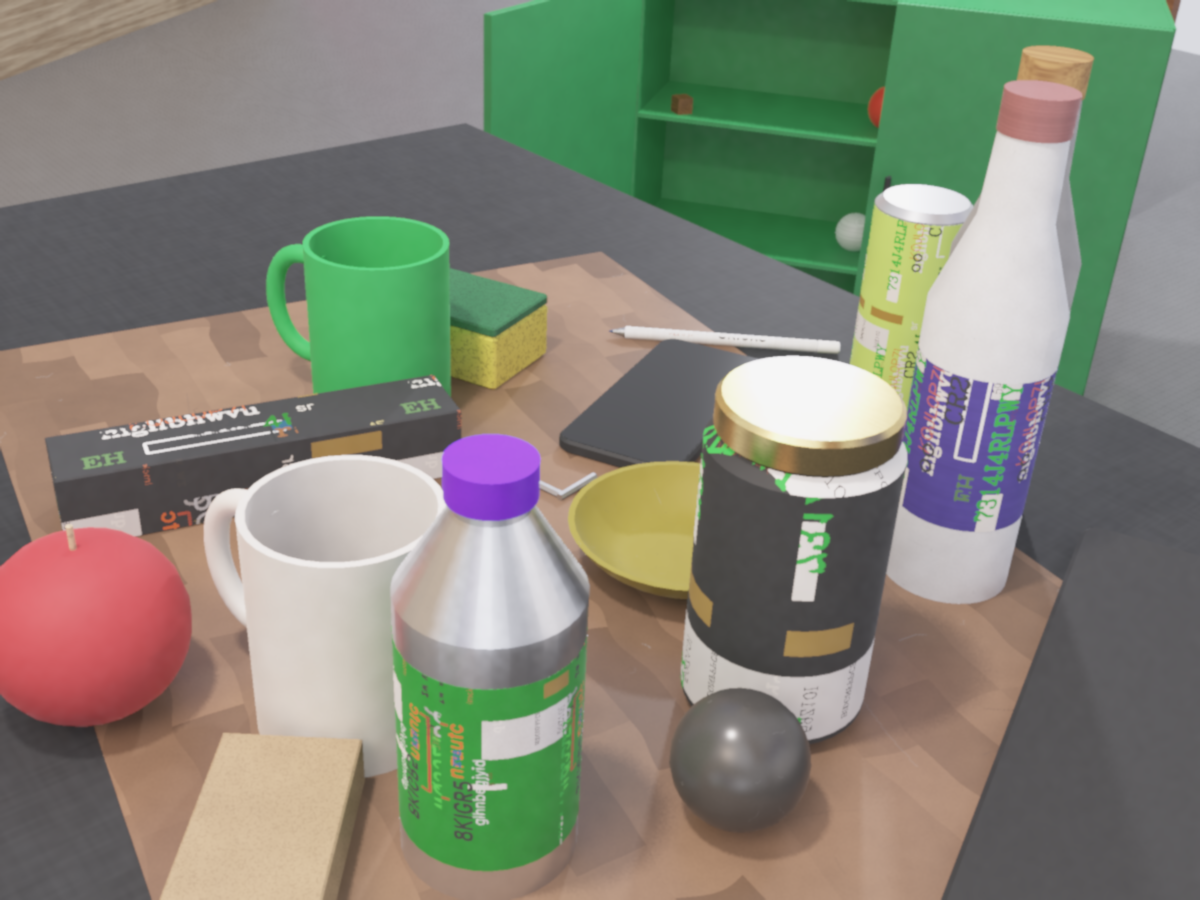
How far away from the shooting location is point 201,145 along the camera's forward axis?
346.5cm

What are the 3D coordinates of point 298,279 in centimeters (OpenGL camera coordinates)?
(-20.6, 11.6, -91.6)

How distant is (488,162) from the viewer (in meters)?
1.151

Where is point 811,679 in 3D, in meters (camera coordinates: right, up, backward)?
(0.080, -0.087, -0.510)

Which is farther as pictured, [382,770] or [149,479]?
[149,479]

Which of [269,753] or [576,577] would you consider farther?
[269,753]

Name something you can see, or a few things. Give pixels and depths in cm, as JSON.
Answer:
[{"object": "mug", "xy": [318, 605], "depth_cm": 46.8}, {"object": "jar", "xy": [794, 536], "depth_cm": 47.7}]

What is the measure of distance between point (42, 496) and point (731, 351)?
0.412 m

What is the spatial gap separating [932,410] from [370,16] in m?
4.595

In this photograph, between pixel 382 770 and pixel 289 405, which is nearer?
pixel 382 770

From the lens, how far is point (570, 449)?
72.5 cm

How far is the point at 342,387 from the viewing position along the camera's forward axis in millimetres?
715

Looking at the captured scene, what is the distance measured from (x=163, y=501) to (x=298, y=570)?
20.5 centimetres

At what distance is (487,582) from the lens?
40.6cm

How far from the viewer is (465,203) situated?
1061 millimetres

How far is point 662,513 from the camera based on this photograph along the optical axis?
67.0 centimetres

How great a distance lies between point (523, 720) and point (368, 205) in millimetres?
700

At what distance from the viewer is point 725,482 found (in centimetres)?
48.4
